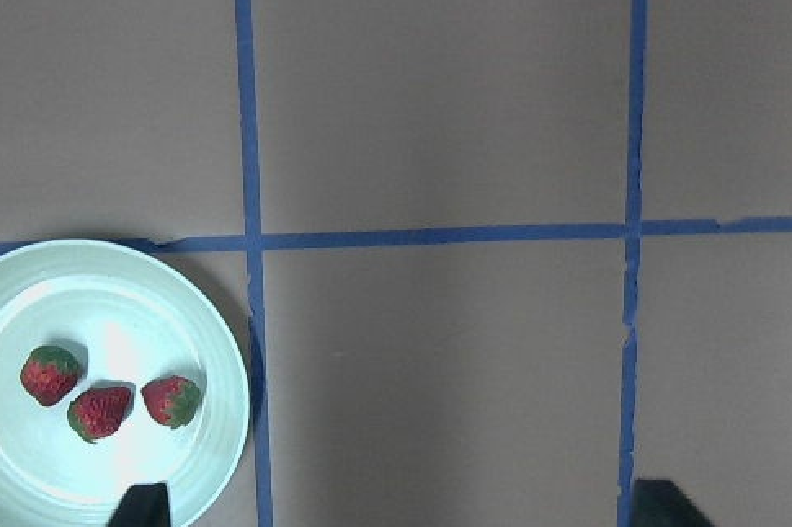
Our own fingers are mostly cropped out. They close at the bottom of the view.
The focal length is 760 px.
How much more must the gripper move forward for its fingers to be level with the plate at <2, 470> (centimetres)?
29.2
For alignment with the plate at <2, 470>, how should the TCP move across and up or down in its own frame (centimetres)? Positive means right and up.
-23.0, -11.8
